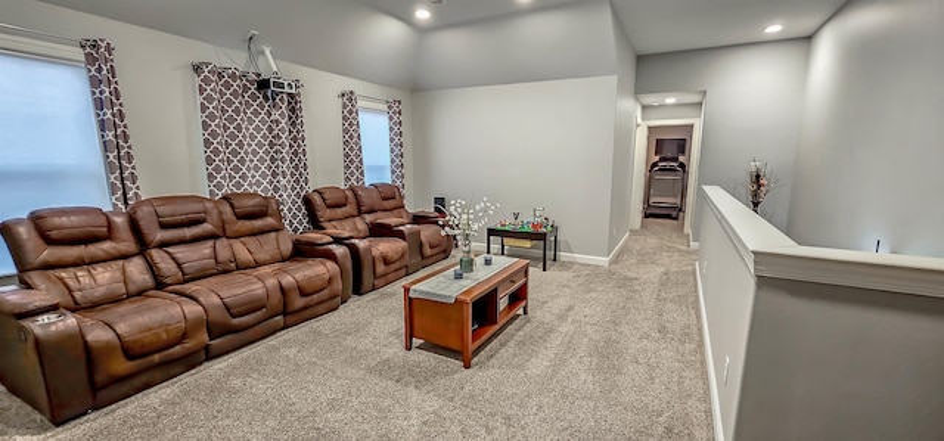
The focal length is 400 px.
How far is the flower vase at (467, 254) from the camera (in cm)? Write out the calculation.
Endpoints: (467, 240), (466, 273)
Physical span ≈ 26.0 cm
Span in pixels = √((467 − 466)² + (273 − 240)²) = 33 px
Distance from the camera = focal length × physical span ÷ span in pixels = 400 × 26.0 ÷ 33 = 315.2 cm
